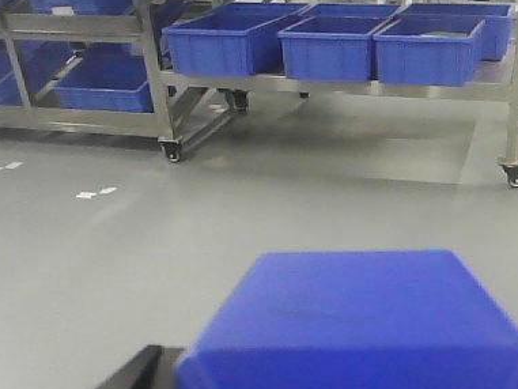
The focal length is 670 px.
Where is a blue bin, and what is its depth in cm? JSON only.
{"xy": [329, 49], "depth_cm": 241.9}
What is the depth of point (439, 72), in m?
2.347
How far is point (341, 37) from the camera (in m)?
2.384
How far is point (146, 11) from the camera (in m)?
2.565
